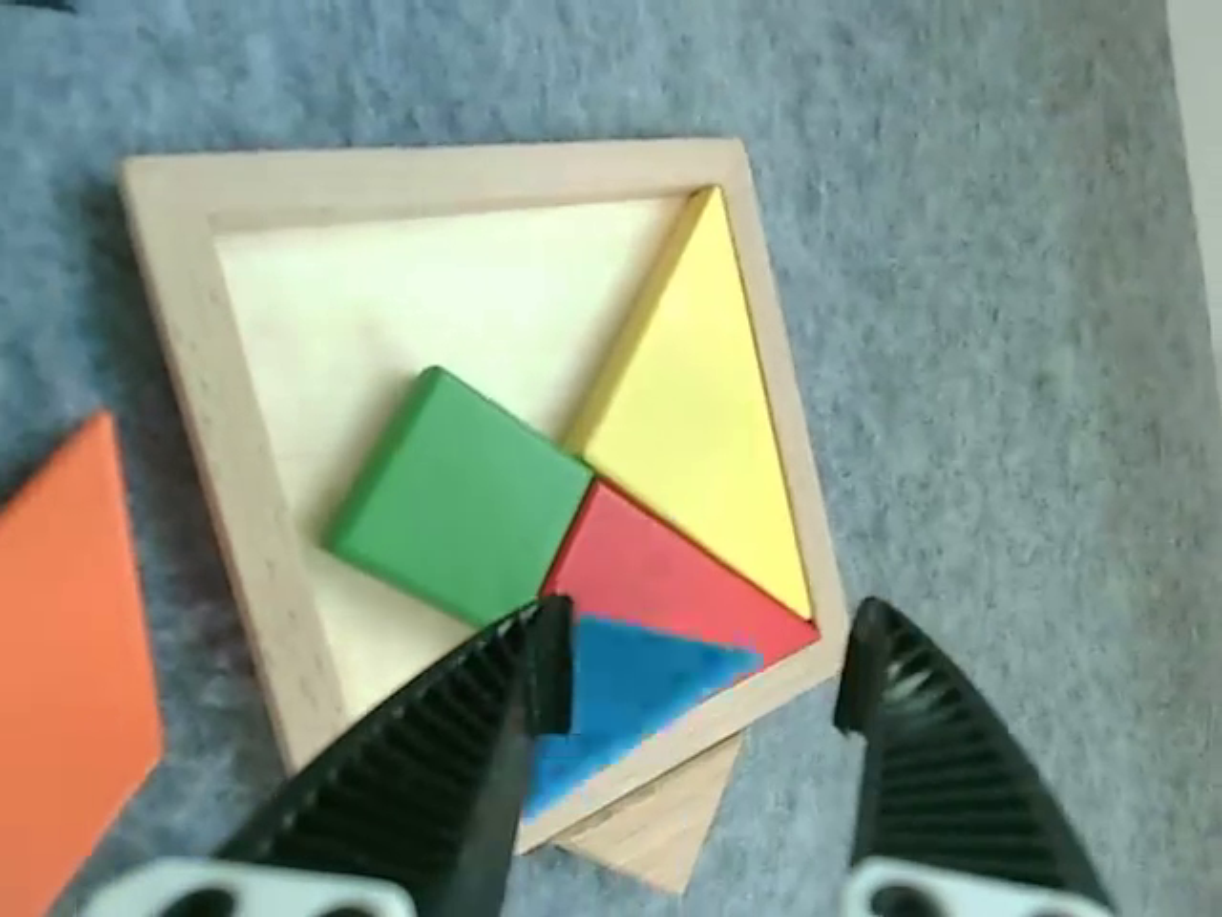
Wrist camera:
The green square is how far from the camera? Use a full sentence. The photo places the green square at a depth of 0.14 m.
Tell me how wide the green square is. Use a full sentence. Width-wise, the green square comes in at 0.04 m.
What's the camera's distance to the yellow triangle? Use a full sentence. The camera depth at the yellow triangle is 0.18 m.
